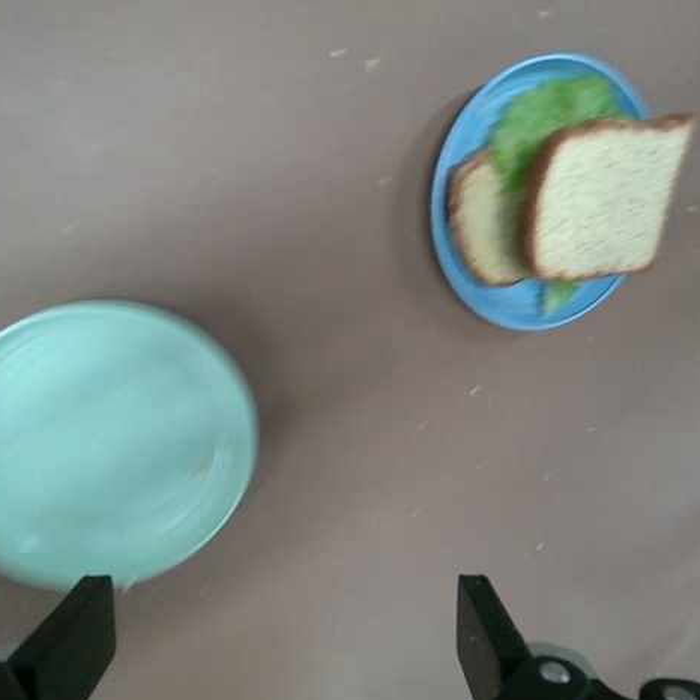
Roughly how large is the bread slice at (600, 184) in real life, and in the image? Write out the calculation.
Actual size ≈ 11.6 cm
Endpoints: (573, 279), (620, 120)
Apparent size = sqrt((620 - 573)^2 + (279 - 120)^2) = 166 px
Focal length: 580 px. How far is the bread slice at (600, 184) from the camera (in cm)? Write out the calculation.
Distance = focal length * actual size / apparent size = 580 * 11.6 / 166 = 40.5 cm
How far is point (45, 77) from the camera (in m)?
0.334
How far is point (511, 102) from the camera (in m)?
0.420
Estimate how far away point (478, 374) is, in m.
0.488
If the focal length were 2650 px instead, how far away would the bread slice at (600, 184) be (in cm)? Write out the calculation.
Distance = focal length * actual size / apparent size = 2650 * 11.6 / 166 = 185.2 cm
